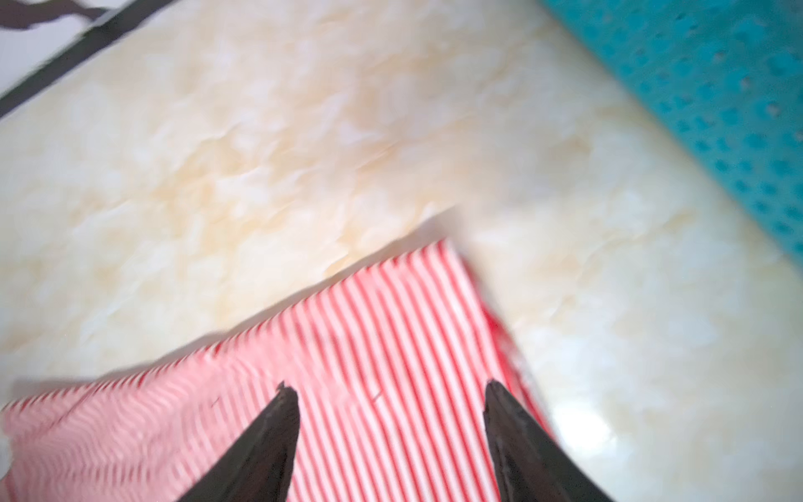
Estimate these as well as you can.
How far forward of the tool tip is the striped cloth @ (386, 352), along the tool axis?
62 millimetres
